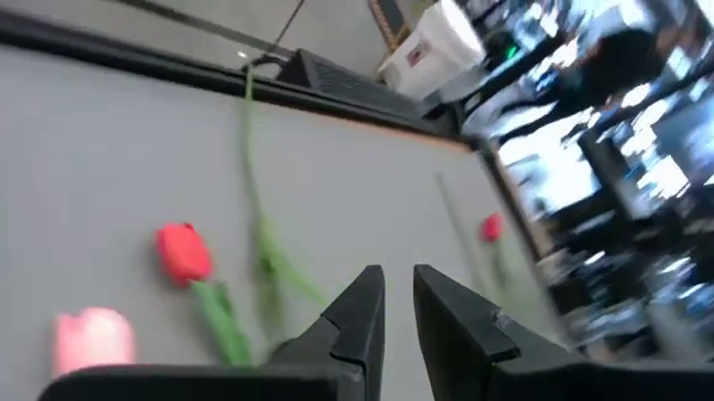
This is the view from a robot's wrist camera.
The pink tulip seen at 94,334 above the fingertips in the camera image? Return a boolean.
False

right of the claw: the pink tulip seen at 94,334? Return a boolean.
False

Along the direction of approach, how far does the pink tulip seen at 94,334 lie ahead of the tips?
8.4 cm

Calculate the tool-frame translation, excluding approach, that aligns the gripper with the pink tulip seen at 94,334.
15.9 cm to the left; 8.0 cm down

